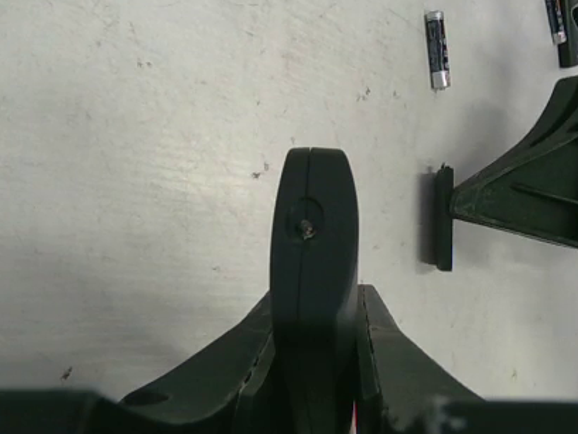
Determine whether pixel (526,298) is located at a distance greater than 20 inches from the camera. No.
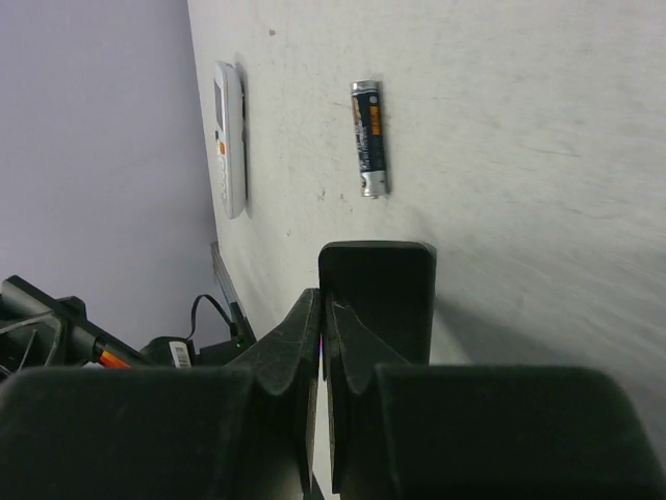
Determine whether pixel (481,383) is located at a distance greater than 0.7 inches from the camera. Yes.
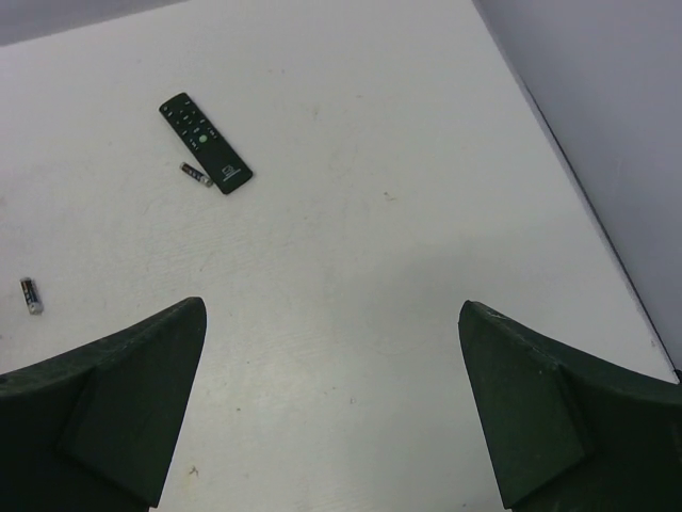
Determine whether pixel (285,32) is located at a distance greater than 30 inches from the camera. No.
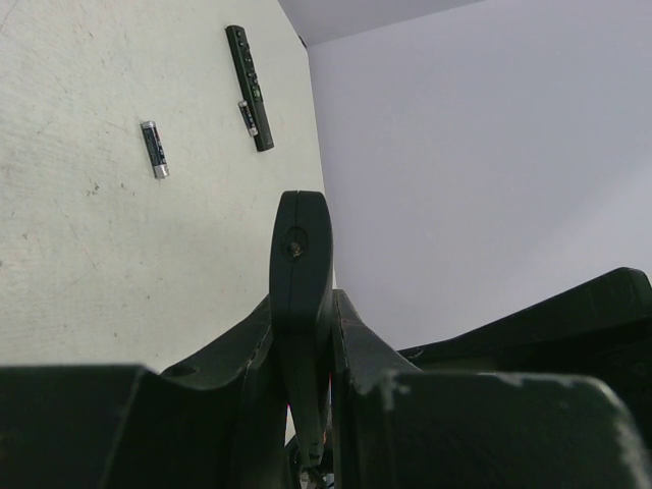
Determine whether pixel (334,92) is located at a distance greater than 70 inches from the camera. No.
